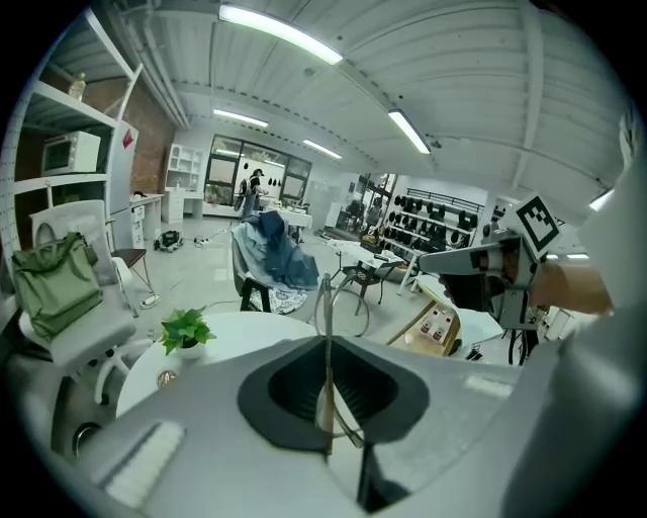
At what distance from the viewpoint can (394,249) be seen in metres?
3.554

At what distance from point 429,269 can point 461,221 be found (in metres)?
3.450

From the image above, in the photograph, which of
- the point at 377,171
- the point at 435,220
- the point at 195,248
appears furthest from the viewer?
the point at 377,171

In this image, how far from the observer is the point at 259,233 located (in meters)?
0.820

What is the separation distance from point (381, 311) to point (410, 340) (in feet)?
2.748

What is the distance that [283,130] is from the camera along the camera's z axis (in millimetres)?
3113

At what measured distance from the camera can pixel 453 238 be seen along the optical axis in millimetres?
2488

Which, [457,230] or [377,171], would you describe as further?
[377,171]

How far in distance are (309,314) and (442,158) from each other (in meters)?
3.737

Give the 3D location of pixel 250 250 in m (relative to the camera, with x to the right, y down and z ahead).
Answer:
(-0.414, -0.057, 0.797)

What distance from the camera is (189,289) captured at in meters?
1.161

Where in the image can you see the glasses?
[327,303]

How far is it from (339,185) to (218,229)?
383.7cm

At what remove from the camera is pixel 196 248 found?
190.9 cm

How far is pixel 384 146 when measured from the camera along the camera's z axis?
286.9cm

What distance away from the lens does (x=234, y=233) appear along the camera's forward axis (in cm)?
69.6

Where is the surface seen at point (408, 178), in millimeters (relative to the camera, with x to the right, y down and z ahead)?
(2775, -2718, 4330)

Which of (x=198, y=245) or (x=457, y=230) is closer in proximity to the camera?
(x=198, y=245)
